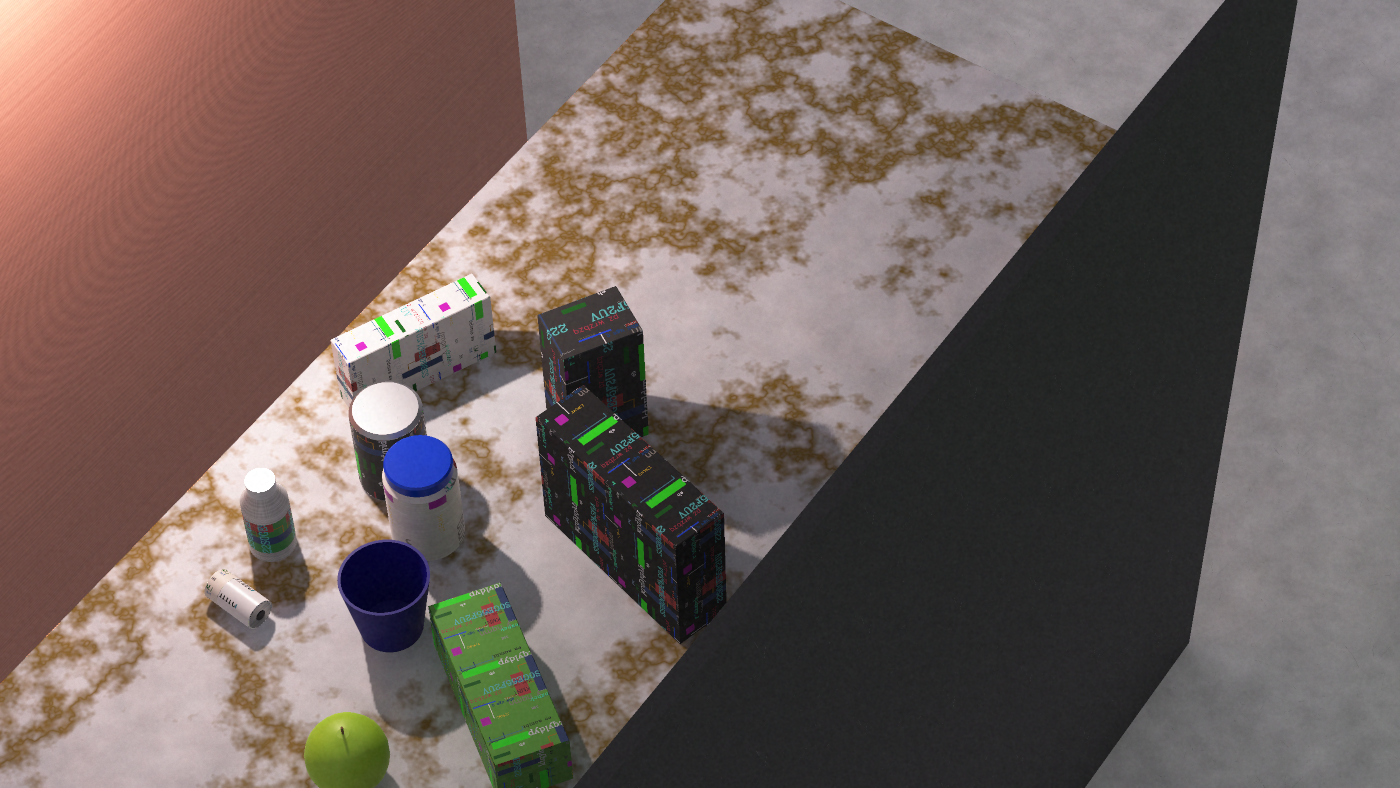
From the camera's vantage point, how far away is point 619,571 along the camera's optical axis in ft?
10.576

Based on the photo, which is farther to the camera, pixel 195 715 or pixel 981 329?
pixel 195 715

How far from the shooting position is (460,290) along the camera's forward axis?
337.0 centimetres

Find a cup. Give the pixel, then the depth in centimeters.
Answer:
[386,593], 323.1 centimeters

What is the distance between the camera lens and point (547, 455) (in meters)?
3.206

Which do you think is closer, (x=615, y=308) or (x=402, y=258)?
(x=615, y=308)

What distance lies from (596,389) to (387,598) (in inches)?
11.53

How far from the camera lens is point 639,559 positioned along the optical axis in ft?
10.381

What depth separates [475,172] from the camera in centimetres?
427.7

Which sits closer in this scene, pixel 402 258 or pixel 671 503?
pixel 671 503

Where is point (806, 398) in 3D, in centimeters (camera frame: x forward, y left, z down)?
(339.0, -11.0, 0.5)

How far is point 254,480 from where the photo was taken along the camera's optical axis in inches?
126.31

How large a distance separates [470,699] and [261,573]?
0.304m

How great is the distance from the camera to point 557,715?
10.088ft

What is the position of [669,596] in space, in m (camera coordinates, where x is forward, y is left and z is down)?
(3.155, 0.029, 0.195)

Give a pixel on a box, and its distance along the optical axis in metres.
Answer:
[500,690], 3.093 metres

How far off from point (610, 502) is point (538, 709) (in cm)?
21.3

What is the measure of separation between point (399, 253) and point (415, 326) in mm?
871

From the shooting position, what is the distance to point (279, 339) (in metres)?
4.037
